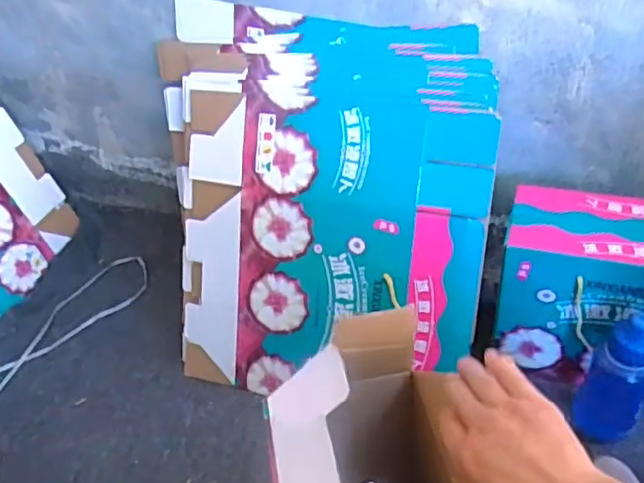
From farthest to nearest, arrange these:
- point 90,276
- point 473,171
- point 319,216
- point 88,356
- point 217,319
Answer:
point 90,276 → point 88,356 → point 217,319 → point 319,216 → point 473,171

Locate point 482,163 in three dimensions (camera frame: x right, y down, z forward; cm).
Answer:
(21.0, -10.2, 81.2)

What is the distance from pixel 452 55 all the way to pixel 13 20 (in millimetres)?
734

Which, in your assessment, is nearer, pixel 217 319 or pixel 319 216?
pixel 319 216

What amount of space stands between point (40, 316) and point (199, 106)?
21.03 inches

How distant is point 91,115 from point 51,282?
0.331 m

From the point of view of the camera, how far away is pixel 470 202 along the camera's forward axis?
829 mm

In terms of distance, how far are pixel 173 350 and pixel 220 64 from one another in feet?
1.614

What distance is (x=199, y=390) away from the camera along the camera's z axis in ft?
3.348

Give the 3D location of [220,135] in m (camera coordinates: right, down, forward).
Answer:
(-0.154, -0.160, 0.947)

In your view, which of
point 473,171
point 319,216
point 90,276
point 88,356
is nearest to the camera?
point 473,171

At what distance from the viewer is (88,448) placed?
963mm

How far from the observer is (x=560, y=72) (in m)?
0.879

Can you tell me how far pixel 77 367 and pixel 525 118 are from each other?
0.863m

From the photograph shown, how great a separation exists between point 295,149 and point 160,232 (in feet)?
1.796

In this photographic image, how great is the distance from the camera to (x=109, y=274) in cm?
125.9

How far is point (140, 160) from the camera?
120.9cm

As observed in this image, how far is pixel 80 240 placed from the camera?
130.0 centimetres

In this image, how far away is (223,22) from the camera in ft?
3.080

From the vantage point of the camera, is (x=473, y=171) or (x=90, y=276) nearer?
(x=473, y=171)

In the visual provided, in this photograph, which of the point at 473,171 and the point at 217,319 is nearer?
the point at 473,171

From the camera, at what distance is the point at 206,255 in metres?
0.991

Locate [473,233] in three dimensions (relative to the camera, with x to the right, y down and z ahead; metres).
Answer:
(0.204, -0.011, 0.835)
